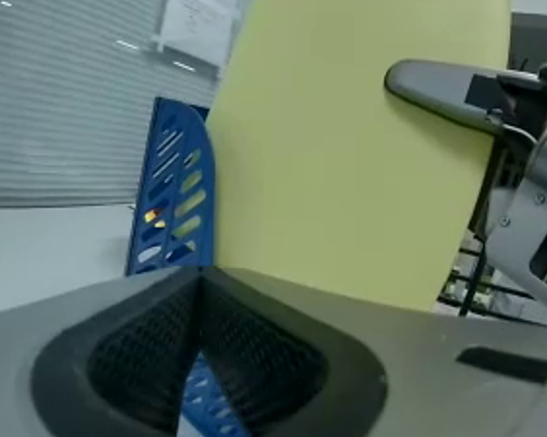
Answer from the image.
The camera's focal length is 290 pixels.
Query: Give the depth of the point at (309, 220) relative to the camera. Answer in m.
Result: 0.210 m.
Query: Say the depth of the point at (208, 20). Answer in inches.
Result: 32.1 in.
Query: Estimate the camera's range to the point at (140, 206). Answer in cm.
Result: 29.1 cm.
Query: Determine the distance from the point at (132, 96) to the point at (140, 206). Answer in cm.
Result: 58.8 cm.
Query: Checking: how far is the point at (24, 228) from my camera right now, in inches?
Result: 19.0 in.
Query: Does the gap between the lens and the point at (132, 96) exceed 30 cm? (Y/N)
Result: Y.
